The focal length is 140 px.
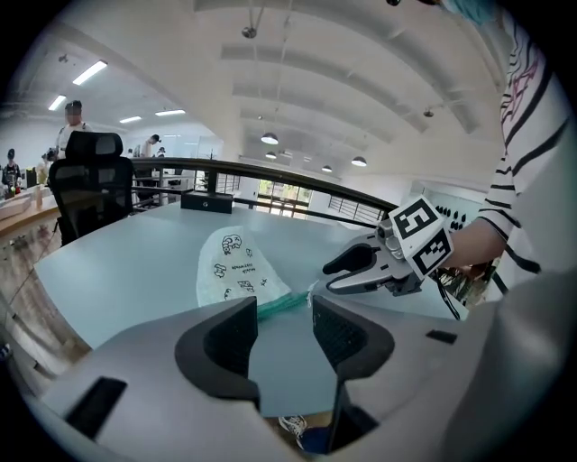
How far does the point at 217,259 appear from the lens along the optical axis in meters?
0.210

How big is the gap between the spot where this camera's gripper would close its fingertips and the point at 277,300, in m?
0.119

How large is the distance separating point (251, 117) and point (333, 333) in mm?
5926

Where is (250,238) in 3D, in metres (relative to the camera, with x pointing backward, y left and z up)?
(-0.259, 0.073, -0.016)

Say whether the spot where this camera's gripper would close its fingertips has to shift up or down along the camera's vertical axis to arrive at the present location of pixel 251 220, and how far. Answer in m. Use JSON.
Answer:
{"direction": "up", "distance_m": 0.097}

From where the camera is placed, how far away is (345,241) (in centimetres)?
62.1

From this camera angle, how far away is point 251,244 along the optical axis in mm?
254

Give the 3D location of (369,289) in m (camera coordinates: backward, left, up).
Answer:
(-0.179, -0.122, -0.089)

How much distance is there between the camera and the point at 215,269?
200 millimetres

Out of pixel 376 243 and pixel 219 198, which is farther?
pixel 219 198

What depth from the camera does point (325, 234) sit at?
654 millimetres

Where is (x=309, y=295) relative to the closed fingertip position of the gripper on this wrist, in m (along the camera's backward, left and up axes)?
(-0.132, -0.033, -0.070)

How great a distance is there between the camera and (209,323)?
0.198 ft

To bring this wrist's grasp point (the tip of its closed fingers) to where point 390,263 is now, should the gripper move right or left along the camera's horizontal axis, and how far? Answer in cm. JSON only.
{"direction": "right", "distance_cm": 13.8}

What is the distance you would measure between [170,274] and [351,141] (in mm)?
6126

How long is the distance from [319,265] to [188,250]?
0.339 metres

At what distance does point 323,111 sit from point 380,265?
16.709 feet

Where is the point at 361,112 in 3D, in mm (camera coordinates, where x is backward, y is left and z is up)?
(-3034, -2222, 3554)

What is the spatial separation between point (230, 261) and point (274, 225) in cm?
40.1

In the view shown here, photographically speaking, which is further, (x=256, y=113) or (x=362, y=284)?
(x=256, y=113)

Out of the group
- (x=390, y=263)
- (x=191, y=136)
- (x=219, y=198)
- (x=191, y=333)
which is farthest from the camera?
(x=191, y=136)

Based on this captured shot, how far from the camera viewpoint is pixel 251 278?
0.730ft

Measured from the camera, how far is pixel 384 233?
181mm

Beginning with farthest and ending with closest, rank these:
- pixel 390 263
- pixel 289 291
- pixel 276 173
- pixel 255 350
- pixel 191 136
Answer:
pixel 191 136
pixel 276 173
pixel 289 291
pixel 390 263
pixel 255 350

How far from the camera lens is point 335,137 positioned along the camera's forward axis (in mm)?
4484

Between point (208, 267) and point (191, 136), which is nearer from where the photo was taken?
point (208, 267)

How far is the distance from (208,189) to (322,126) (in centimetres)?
505.1
